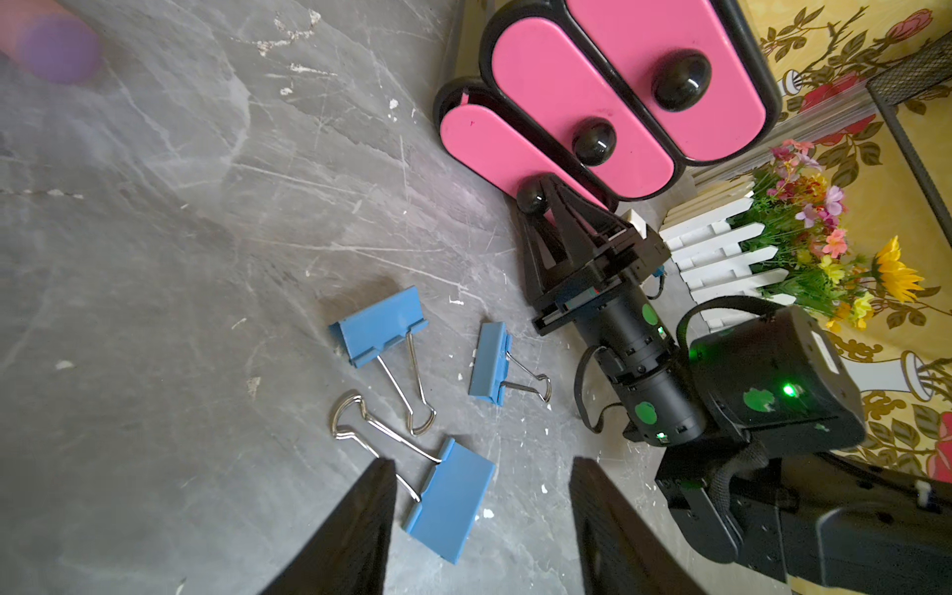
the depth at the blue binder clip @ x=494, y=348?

Approximately 23.6 centimeters.

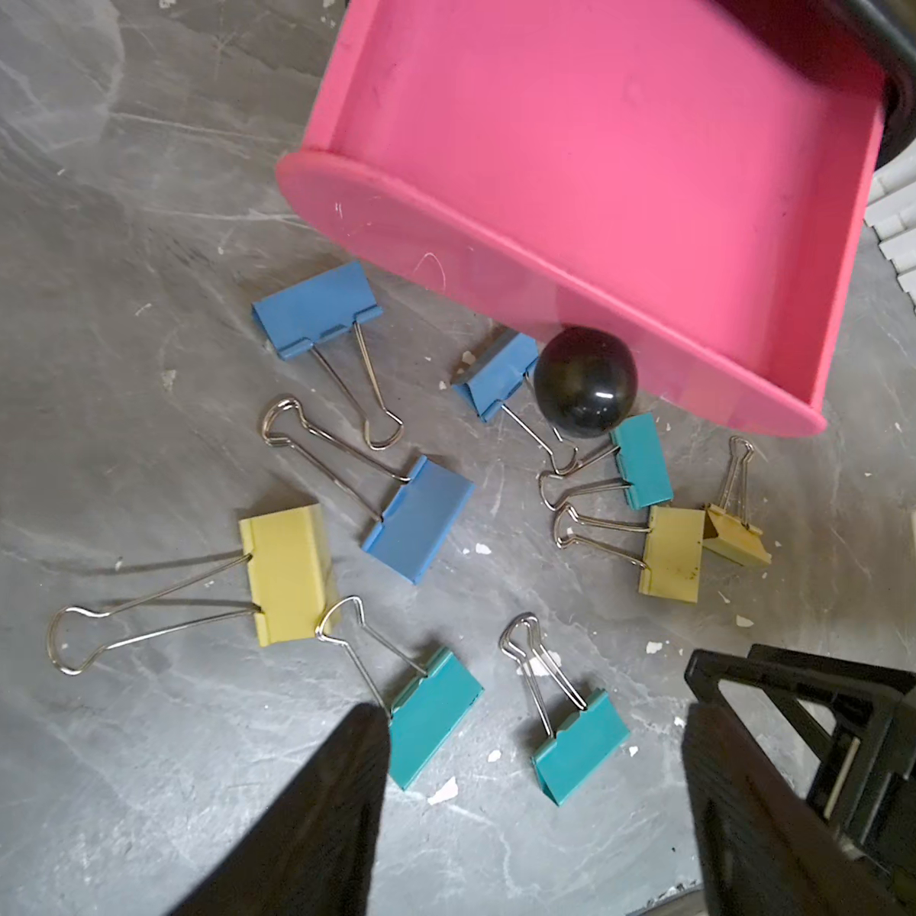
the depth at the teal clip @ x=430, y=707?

Approximately 23.0 centimeters.

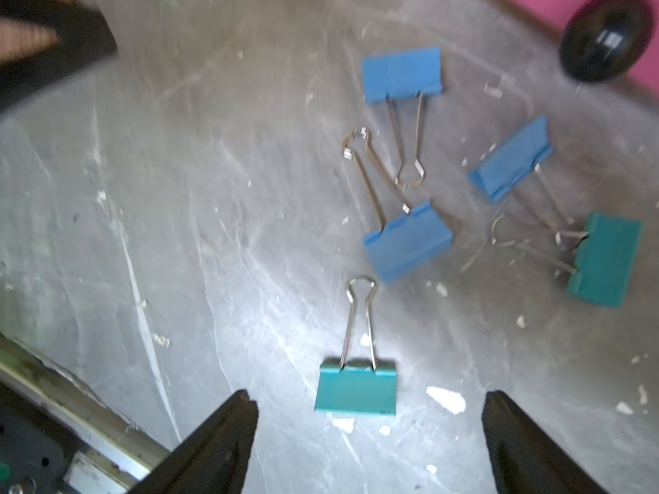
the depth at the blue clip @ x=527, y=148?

Approximately 18.0 centimeters.

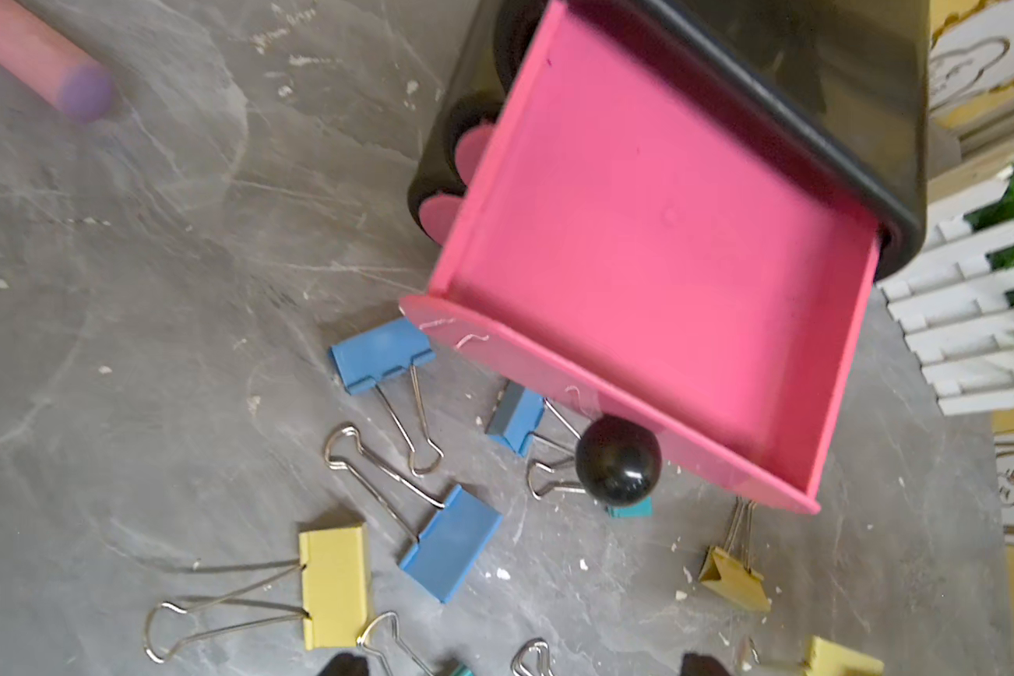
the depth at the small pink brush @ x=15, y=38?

Approximately 21.6 centimeters.

